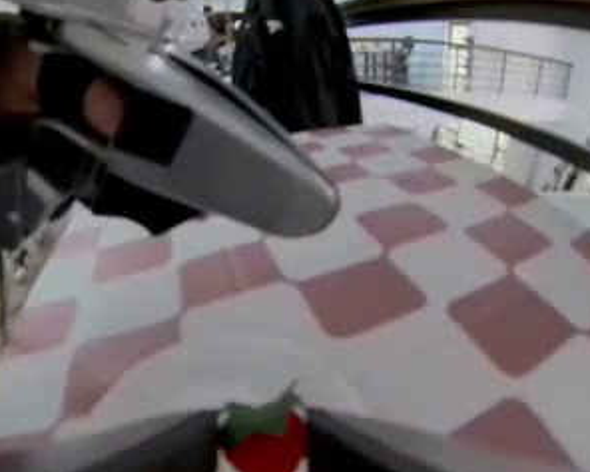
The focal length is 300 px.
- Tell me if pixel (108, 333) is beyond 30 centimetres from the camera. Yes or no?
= no
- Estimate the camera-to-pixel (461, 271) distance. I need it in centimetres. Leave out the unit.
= 23.7
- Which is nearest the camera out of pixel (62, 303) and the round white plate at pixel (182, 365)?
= round white plate at pixel (182, 365)
